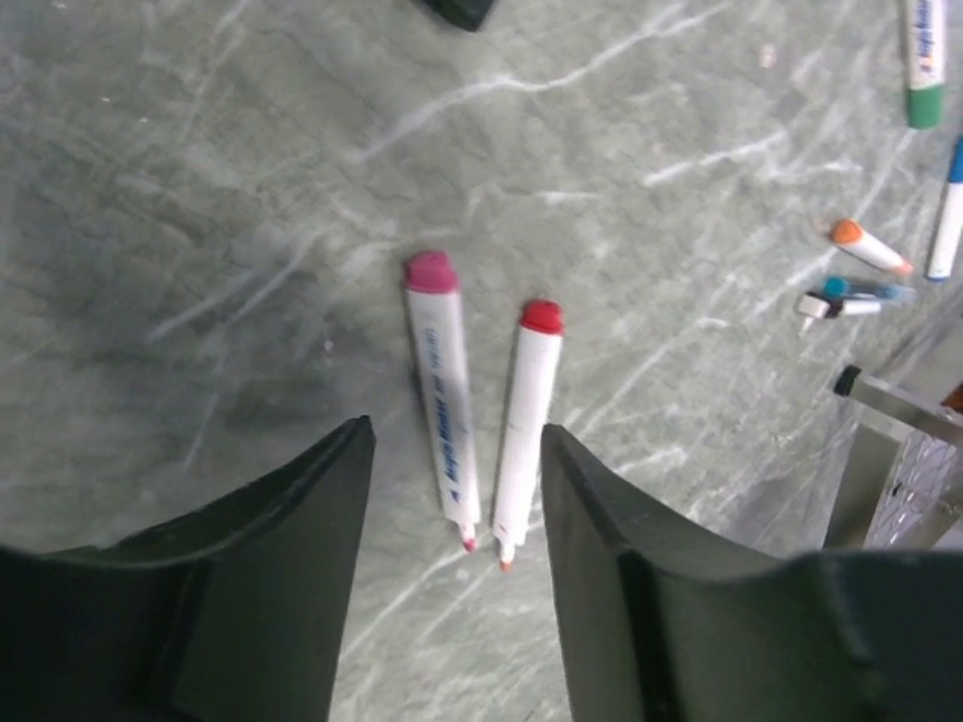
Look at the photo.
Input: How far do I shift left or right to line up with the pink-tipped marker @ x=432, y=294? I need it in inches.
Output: Left: 0.2 in.
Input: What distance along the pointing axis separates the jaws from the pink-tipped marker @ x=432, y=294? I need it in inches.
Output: 0.9 in.
